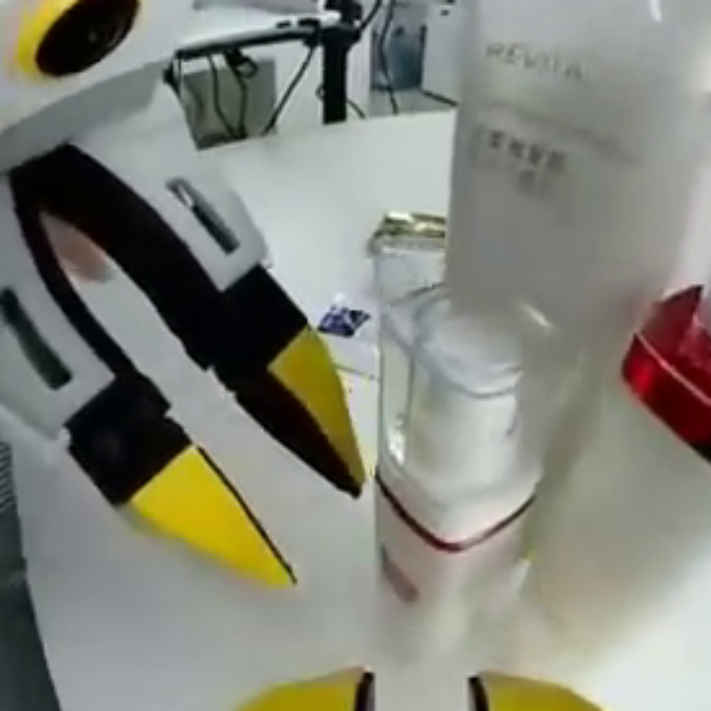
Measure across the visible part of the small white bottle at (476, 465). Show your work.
Physical size: about 3.1 cm
Edges: (378, 465), (539, 465)
Size in pixels = 539 - 378 = 161 px
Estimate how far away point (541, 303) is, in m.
0.10
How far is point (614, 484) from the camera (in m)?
0.09
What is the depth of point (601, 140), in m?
0.08
